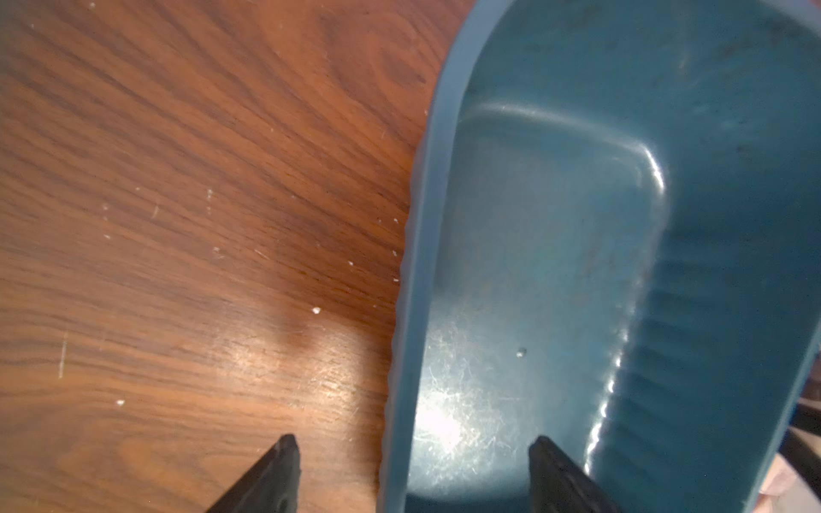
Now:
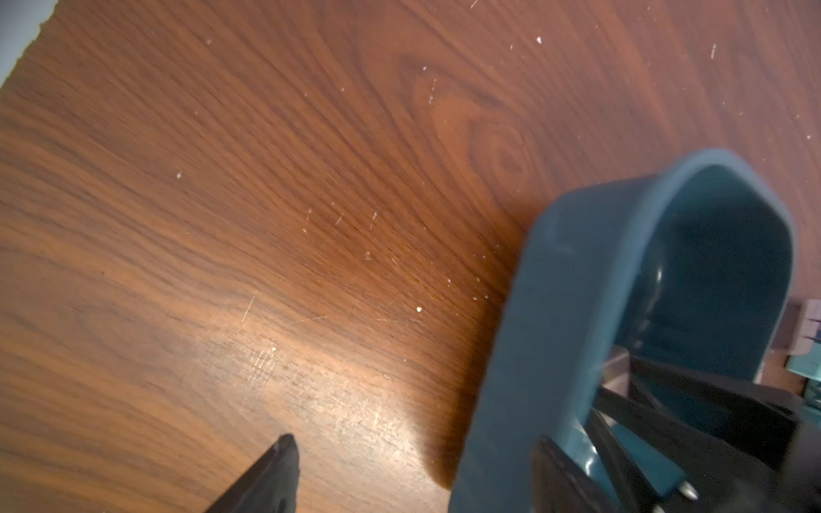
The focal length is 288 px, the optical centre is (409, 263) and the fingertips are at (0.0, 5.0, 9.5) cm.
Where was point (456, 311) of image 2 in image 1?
[371, 302]
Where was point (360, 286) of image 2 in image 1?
[218, 297]
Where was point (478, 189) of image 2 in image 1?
[362, 122]
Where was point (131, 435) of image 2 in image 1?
out of view
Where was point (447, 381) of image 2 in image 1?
[381, 393]
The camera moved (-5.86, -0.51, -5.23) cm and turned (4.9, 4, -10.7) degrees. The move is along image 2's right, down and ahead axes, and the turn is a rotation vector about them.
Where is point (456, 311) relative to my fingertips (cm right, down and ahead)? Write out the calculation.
Same point in image 1: (371, 302)
Lens distortion: small
Without the rotation = (371, 302) rotated by (-4.9, -4, 10.7) degrees = (341, 318)
Shift in x = 341 - 456 = -115 px
Pixels from centre = 341 - 409 = -68 px
Depth = (focal length * move right - pixels from centre * move ahead) / shift = (288 * (-5.86) - (-68) * (-5.23)) / (-115) = (-1687.68 - 355.64) / (-115) = -2043.32 / (-115) = 17.8 cm
Right of the camera: about 2.9 cm
Down from the camera: about 2.8 cm
Offset = (right, down, depth) - fingertips = (2.9, 2.8, 17.8) - (0.0, 5.0, 9.5) = (2.9, -2.2, 8.3) cm
Between the fingers? no
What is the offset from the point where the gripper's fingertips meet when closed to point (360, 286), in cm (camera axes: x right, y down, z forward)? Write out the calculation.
Same point in image 1: (218, 297)
Lens distortion: small
Without the rotation = (218, 297) rotated by (-4.9, -4, 10.7) degrees = (180, 284)
Shift in x = 180 - 360 = -180 px
Pixels from centre = 180 - 409 = -229 px
Depth = (focal length * move right - pixels from centre * move ahead) / shift = (288 * (-5.86) - (-229) * (-5.23)) / (-180) = (-1687.68 - 1197.67) / (-180) = -2885.35 / (-180) = 16.0 cm
Right of the camera = (x - centre x) * depth / focal length = (360 - 409) * 16.0 / 288 = -2.7 cm
Down from the camera = (y - centre y) * depth / focal length = (286 - 263) * 16.0 / 288 = 1.3 cm
Offset = (right, down, depth) - fingertips = (-2.7, 1.3, 16.0) - (0.0, 5.0, 9.5) = (-2.7, -3.7, 6.5) cm
Between the fingers? no
